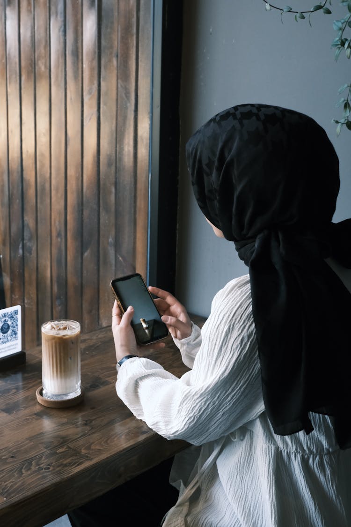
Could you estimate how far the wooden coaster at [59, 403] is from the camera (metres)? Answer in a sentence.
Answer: The depth is 1.45 m.
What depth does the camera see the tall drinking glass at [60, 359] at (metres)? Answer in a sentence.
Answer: It's 1.45 m away.
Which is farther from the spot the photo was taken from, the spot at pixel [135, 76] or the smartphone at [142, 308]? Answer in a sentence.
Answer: The more distant is the spot at pixel [135, 76].
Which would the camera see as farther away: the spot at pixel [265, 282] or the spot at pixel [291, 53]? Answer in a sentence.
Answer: The spot at pixel [291, 53] is further.
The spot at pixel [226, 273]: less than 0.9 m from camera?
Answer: Nope
